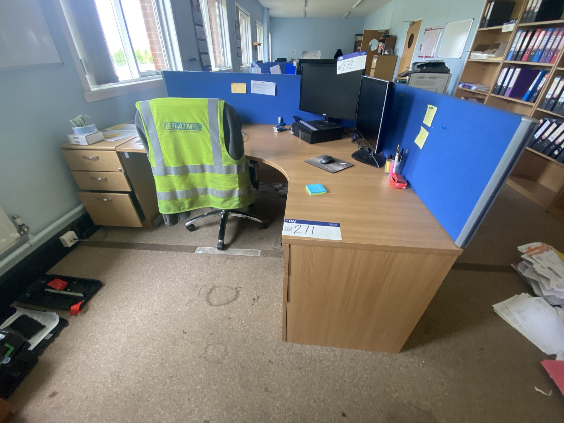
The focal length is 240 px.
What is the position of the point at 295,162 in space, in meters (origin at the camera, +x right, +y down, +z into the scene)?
(0.08, -0.29, 1.44)

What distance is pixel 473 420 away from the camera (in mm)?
1004

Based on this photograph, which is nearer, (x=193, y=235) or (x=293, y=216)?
(x=293, y=216)

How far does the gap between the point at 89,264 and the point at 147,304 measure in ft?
2.14

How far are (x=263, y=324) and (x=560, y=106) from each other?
10.5ft

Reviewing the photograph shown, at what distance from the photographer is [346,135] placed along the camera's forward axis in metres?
1.99

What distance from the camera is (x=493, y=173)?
0.68 meters

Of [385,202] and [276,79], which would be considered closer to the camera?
[385,202]

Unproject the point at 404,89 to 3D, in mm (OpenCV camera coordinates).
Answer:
(676, -673, 1311)

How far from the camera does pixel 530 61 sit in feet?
8.04

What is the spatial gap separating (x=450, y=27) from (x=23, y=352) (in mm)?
6009

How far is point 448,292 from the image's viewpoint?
1.55 metres

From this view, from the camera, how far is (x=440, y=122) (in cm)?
96

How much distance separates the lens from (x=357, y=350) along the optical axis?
4.10 feet

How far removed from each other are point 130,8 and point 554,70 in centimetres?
415

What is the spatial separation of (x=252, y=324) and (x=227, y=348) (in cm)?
17

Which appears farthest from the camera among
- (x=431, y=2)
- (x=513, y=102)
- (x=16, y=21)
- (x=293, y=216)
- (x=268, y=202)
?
(x=431, y=2)

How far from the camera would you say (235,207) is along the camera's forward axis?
1.62 m

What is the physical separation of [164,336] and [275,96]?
6.41ft

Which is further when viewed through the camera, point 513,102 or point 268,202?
point 513,102

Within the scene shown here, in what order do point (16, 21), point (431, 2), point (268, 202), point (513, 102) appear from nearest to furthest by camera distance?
point (16, 21)
point (268, 202)
point (513, 102)
point (431, 2)

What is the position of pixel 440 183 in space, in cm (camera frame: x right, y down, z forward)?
(63, -11, 94)

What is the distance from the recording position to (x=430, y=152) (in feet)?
3.35
